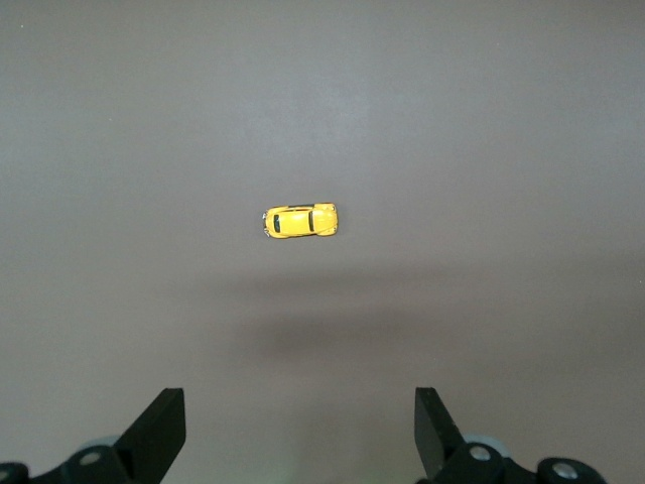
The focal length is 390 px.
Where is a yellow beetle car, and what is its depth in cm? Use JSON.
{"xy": [316, 219], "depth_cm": 56.8}
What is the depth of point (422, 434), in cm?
14.7
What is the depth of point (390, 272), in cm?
60.5
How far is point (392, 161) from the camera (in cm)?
57.7
